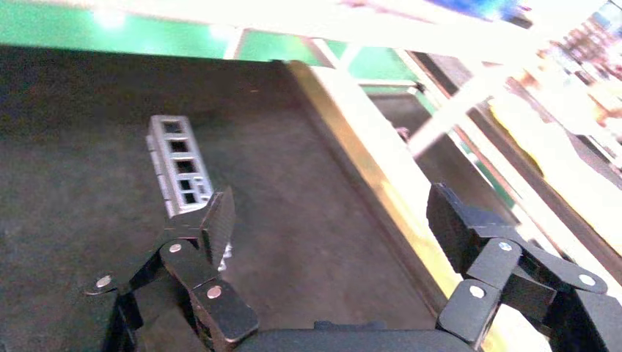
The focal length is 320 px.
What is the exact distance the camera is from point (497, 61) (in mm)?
488

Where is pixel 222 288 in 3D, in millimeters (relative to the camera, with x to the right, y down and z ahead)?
(-25, 30, 89)

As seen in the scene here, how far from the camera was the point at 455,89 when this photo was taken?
86.1 cm

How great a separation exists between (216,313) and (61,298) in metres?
0.155

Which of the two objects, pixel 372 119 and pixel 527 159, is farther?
pixel 527 159

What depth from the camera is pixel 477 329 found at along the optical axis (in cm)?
7.4

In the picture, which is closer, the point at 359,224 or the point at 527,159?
the point at 359,224

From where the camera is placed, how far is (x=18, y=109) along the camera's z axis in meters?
0.223

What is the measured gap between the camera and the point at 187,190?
0.230 metres

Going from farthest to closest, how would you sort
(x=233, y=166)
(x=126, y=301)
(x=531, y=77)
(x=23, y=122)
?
(x=531, y=77)
(x=233, y=166)
(x=23, y=122)
(x=126, y=301)

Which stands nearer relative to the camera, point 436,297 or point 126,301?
point 126,301

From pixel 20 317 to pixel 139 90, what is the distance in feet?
0.639

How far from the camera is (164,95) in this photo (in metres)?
0.297

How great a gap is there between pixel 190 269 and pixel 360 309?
0.690 ft

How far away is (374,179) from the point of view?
38.6cm

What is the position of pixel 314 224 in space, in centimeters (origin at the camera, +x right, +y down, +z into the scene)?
(0.2, 4.2, 30.2)

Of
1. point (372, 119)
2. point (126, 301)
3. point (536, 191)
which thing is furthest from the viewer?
point (536, 191)

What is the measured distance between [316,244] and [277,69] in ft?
0.791

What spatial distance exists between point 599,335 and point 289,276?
207 mm

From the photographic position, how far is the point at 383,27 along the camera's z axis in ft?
0.774

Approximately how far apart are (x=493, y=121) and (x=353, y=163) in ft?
2.221

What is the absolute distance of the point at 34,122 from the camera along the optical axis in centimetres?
22.3

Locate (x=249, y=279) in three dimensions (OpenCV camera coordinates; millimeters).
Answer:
(-47, 75, 241)
